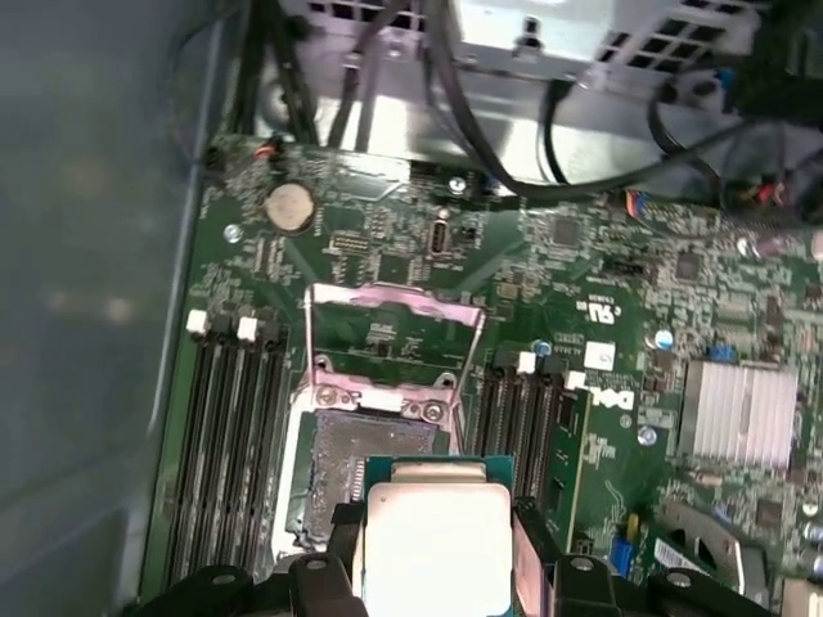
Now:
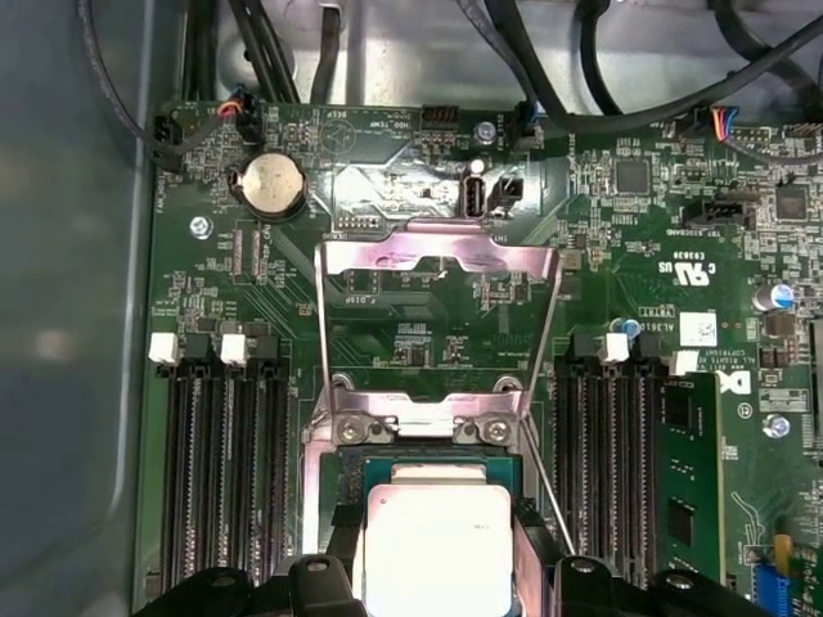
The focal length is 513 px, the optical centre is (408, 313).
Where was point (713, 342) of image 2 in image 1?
[609, 367]
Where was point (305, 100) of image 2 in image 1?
[323, 138]
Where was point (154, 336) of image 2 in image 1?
[192, 312]
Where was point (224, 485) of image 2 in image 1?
[229, 425]
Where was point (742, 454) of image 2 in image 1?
[618, 454]
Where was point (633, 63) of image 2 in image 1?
[585, 138]
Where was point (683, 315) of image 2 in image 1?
[589, 344]
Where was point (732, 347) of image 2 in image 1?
[623, 373]
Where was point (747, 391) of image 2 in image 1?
[630, 407]
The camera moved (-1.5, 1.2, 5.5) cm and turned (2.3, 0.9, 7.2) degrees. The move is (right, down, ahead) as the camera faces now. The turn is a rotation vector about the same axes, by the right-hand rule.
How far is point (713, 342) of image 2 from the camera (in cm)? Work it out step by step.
Match in image 1: (609, 367)
Lens distortion: small
With the camera's turn undone = (609, 367) rotated by (-2.3, -0.9, -7.2) degrees = (607, 362)
Disparity in x = 607 - 713 = -106 px
Pixels from centre = 607 - 408 = 199 px
Depth = (focal length * move right - pixels from centre * move ahead) / disparity = (513 * (-1.5) - 199 * 5.5) / (-106) = (-769.5 - 1094.5) / (-106) = -1864 / (-106) = 17.6 cm
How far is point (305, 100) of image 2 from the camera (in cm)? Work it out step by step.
Match in image 1: (323, 138)
Lens distortion: small
With the camera's turn undone = (323, 138) rotated by (-2.3, -0.9, -7.2) degrees = (296, 172)
Disparity in y = 172 - 100 = 72 px
Pixels from centre = 172 - 313 = -141 px
Depth = (focal length * move down - pixels from centre * move ahead) / disparity = (513 * 1.2 - (-141) * 5.5) / 72 = (615.6 - (-775.5)) / 72 = 1391.1 / 72 = 19.3 cm
